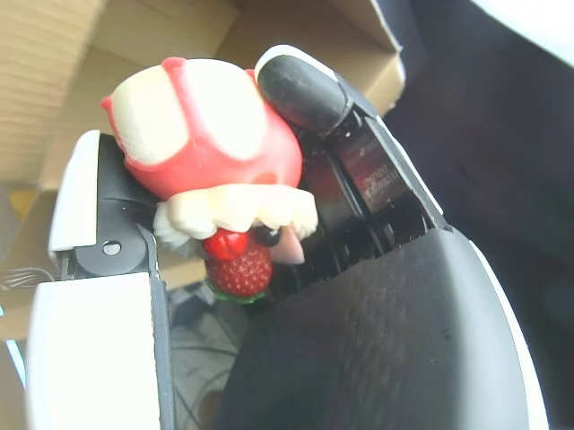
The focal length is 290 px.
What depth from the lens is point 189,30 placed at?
0.925 feet

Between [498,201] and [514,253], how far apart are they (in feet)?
0.467

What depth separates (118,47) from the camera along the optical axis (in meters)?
0.249

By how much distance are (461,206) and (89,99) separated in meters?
0.785

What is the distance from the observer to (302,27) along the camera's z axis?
0.257 m

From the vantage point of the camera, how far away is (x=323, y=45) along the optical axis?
246 millimetres

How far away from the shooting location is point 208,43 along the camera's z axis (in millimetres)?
305

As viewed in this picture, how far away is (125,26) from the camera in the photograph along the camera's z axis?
0.791 feet

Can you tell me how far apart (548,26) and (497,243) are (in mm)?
587

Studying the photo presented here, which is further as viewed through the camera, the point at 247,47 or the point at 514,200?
the point at 514,200

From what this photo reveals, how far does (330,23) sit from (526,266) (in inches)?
30.04

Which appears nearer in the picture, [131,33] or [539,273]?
[131,33]

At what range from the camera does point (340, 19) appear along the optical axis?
23.3cm

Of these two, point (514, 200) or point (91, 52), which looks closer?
point (91, 52)

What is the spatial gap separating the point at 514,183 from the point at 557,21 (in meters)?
0.481

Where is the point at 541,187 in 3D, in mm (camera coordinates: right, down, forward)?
(513, -90, 641)

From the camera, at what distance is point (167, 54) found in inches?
11.20

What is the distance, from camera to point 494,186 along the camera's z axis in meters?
0.702

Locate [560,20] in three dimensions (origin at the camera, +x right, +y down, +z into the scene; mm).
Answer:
(234, -193, 262)

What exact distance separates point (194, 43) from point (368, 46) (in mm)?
181

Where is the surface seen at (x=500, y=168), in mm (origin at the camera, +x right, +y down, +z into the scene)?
(442, -138, 674)
